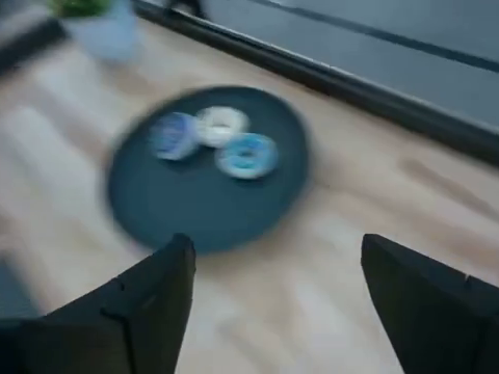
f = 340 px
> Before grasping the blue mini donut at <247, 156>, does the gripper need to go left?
Yes.
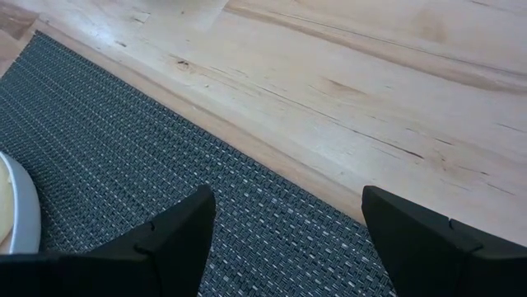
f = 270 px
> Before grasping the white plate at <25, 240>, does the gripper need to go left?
Yes.
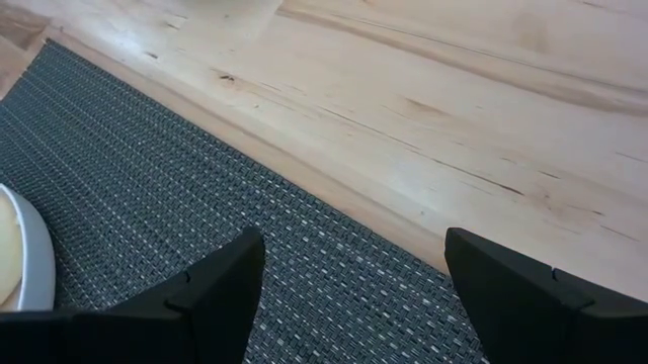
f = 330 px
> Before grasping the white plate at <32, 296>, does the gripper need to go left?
Yes.
